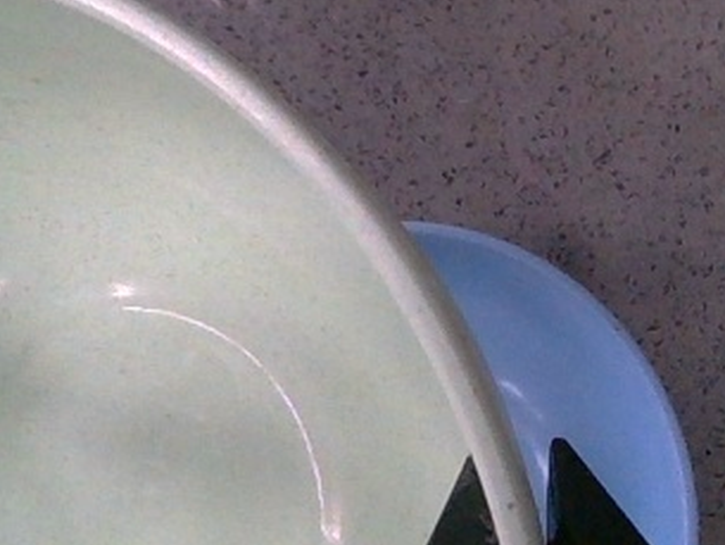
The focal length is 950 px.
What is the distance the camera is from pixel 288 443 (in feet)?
0.429

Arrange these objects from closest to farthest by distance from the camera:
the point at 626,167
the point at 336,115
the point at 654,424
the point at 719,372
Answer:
1. the point at 654,424
2. the point at 719,372
3. the point at 626,167
4. the point at 336,115

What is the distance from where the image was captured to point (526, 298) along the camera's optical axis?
223 mm

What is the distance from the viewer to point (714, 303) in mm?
260

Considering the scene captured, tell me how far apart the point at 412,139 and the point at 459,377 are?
0.720 ft

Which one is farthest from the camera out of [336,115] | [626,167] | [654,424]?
[336,115]

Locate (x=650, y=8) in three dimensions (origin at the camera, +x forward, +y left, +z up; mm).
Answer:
(288, -90, 82)

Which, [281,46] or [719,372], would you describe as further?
[281,46]

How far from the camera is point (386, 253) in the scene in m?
0.075

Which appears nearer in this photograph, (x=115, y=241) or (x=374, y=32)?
(x=115, y=241)

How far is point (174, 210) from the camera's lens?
122 millimetres

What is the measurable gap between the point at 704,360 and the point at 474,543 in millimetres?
197

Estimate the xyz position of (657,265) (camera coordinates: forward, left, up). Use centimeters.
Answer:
(26.5, -8.4, 0.2)

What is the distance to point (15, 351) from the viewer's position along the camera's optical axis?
0.454 ft

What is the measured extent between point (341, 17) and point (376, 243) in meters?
0.246

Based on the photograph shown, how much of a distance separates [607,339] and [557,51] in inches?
4.60

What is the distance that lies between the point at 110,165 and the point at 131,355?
0.095 feet

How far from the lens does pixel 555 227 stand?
0.898ft

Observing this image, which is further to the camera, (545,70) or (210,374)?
(545,70)

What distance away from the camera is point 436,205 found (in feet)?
0.926

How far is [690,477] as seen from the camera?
0.193 m

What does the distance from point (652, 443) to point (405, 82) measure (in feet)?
0.472

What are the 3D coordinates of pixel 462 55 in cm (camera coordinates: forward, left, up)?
(29.5, -3.2, 6.8)
